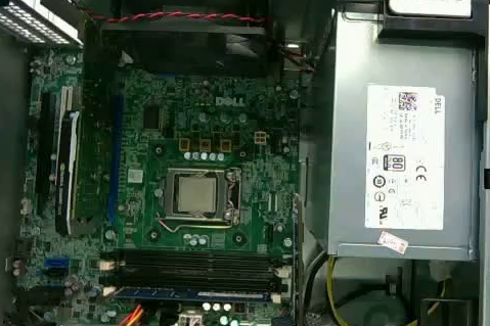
Measure longest side of the CPU socket at (198,195). [cm] 6.6
How far is the green motherboard at (187,159) from me, looking through this camera? [cm] 35.8
Range to the CPU socket at (198,195)? [cm] 35.4
how wide the CPU socket at (198,195) is? [cm] 4.5
What is the true 3D distance from the green motherboard at (187,159) to the CPU socket at (198,195)? [cm] 3.3
